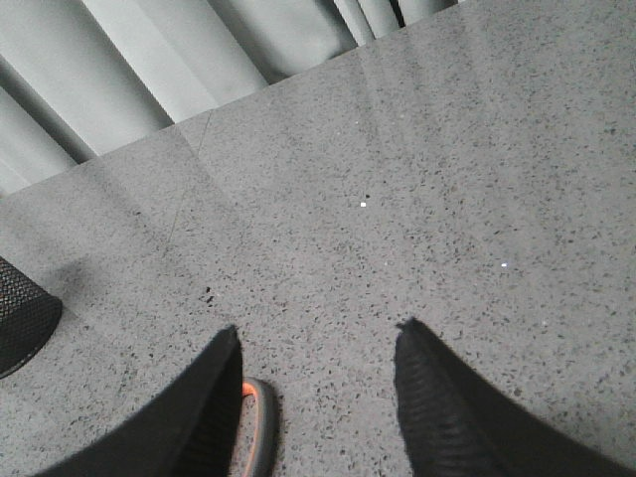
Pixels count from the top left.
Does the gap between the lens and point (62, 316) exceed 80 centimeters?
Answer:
no
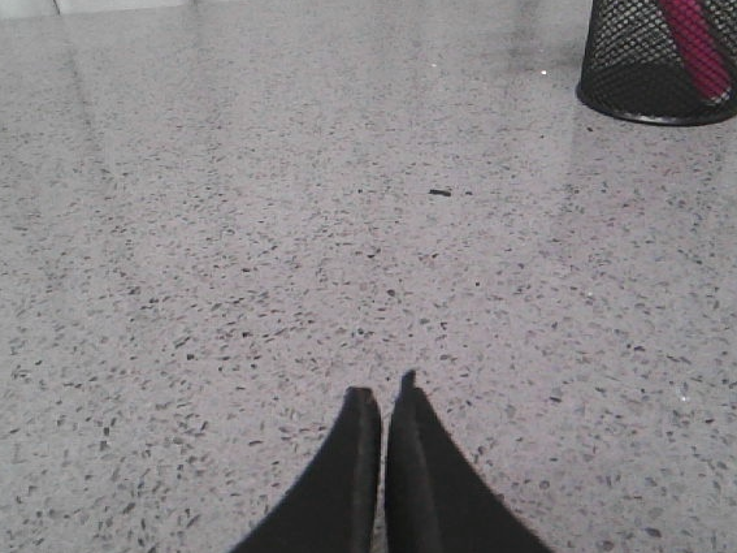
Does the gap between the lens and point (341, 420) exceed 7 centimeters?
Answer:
yes
